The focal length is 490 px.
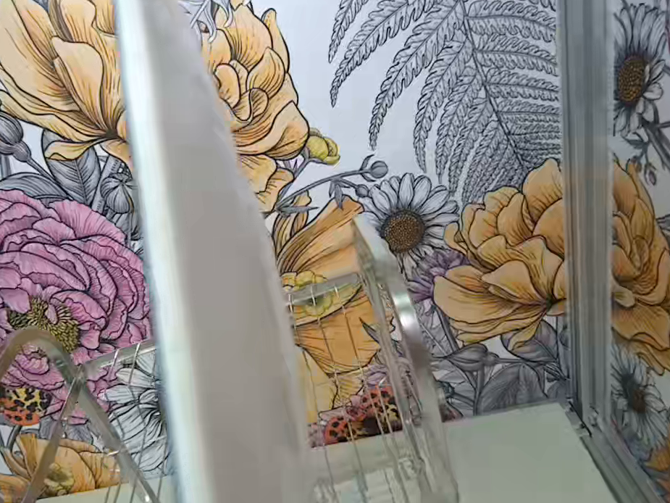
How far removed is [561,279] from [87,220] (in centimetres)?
62.3

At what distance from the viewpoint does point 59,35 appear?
1.671ft

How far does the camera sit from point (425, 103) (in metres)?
0.564

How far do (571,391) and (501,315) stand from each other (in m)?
0.171

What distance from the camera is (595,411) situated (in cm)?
72.9

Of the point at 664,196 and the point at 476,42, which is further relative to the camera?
the point at 476,42

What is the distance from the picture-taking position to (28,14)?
49.8 centimetres

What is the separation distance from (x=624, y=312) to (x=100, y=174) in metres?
0.653

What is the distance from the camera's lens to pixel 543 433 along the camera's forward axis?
690mm

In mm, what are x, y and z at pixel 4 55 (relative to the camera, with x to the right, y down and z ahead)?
(-369, -204, 512)

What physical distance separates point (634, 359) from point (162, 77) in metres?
0.684

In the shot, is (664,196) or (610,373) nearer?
(664,196)

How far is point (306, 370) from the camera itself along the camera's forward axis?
708 mm

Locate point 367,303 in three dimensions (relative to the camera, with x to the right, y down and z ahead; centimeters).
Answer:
(4.0, 6.7, 66.8)

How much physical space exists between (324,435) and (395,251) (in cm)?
31.1

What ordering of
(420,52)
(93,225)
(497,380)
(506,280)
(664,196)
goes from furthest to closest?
(497,380) → (506,280) → (93,225) → (420,52) → (664,196)

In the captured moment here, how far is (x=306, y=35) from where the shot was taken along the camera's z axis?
0.526m

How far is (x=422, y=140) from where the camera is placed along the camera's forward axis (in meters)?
0.582

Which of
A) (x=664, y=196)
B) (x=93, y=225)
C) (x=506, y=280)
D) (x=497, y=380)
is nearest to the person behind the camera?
(x=664, y=196)

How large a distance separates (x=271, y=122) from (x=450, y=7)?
22.2 cm

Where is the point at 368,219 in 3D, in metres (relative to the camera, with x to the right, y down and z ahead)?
(0.038, -0.036, 0.620)

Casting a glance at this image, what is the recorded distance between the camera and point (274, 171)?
23.04 inches

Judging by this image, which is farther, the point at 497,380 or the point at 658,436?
the point at 497,380
